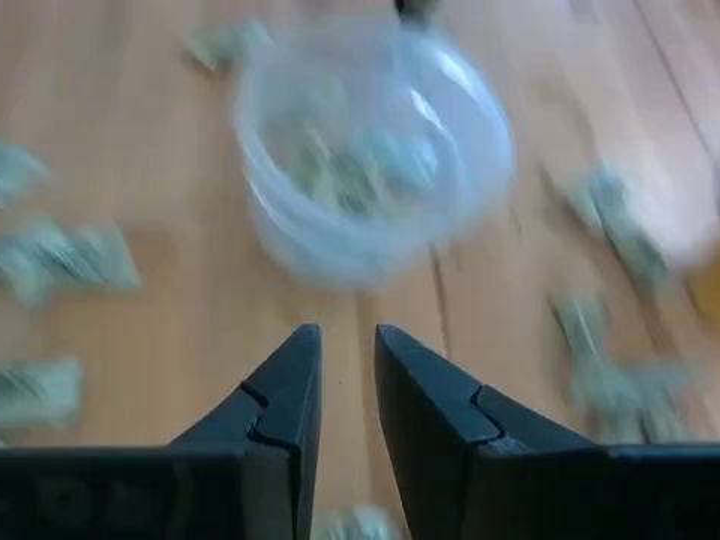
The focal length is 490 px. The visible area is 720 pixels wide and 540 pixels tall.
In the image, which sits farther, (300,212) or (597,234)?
(597,234)

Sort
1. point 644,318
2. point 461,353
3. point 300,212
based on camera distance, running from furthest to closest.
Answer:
point 644,318
point 461,353
point 300,212

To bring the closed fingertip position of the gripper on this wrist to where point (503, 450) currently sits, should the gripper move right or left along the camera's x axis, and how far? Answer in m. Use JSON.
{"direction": "right", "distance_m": 0.017}

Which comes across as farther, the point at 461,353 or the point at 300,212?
the point at 461,353

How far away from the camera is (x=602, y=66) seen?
1.250ft

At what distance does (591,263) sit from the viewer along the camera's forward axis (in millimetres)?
294

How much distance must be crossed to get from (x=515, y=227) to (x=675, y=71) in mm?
232

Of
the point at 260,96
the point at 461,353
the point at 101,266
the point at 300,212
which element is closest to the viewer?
the point at 300,212

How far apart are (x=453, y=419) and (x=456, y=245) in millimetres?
211

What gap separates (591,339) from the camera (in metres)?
0.255

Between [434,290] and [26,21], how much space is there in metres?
0.273

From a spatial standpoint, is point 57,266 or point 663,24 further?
point 663,24

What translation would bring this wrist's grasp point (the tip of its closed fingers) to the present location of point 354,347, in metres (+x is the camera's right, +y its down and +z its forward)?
(-0.003, 0.018, 0.122)

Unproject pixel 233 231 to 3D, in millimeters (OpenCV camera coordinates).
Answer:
(-63, -19, 239)

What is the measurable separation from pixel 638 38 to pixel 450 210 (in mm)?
337

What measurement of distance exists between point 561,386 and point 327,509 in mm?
132

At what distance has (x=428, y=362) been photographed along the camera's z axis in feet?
0.288

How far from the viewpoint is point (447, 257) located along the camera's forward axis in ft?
0.882

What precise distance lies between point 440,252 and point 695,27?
1.158 ft

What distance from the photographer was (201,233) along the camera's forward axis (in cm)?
23.4

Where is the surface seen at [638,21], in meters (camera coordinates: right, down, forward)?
(0.226, -0.203, 0.421)

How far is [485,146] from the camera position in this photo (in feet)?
0.650

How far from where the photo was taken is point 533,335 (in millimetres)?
262

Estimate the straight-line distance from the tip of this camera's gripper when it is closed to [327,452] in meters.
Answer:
0.116

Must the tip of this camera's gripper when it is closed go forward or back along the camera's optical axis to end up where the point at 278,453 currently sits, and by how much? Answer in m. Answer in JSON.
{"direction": "back", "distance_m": 0.059}

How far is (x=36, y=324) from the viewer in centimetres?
19.5

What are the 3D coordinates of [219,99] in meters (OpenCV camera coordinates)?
(-0.080, -0.097, 0.272)
